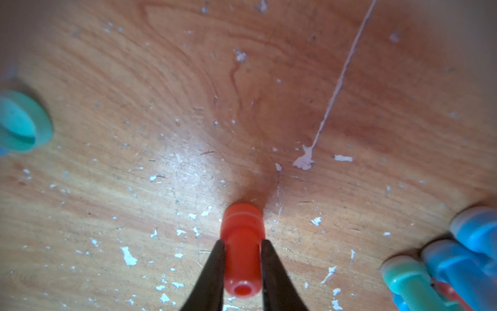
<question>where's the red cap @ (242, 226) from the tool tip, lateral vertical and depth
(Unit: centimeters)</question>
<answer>left: 0.1cm, then up: 1.3cm, then forward: 0.4cm</answer>
